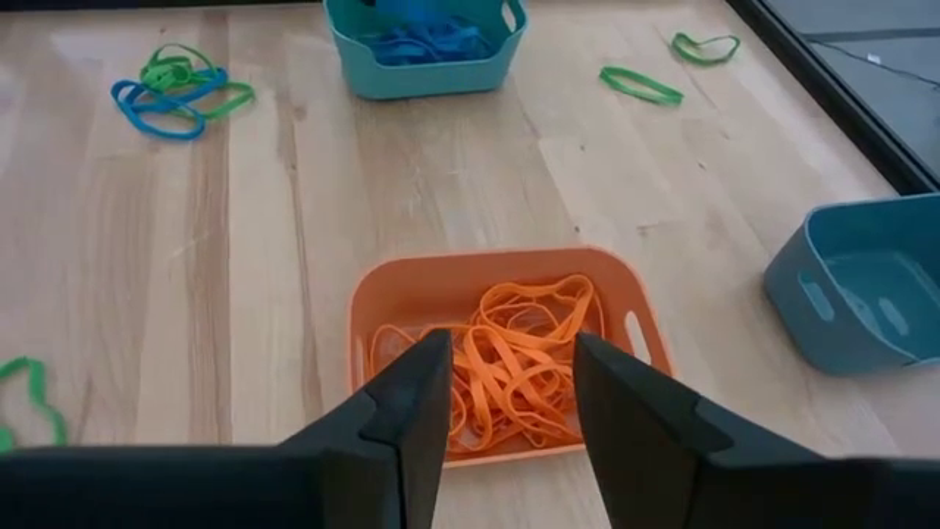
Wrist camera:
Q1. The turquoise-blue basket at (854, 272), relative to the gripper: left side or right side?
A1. right

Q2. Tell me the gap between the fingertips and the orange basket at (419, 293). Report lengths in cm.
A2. 16.1 centimetres

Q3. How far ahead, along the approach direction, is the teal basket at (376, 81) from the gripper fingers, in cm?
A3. 30.0 centimetres

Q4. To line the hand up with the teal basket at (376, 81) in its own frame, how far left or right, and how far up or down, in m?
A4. left: 0.085 metres / up: 0.061 metres

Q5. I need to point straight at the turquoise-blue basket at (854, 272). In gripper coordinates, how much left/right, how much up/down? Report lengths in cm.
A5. right: 27.1 centimetres / down: 7.0 centimetres

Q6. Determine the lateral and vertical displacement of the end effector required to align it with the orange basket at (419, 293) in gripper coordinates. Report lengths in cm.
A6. left: 4.0 centimetres / down: 5.1 centimetres

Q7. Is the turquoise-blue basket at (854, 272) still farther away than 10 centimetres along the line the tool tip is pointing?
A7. yes

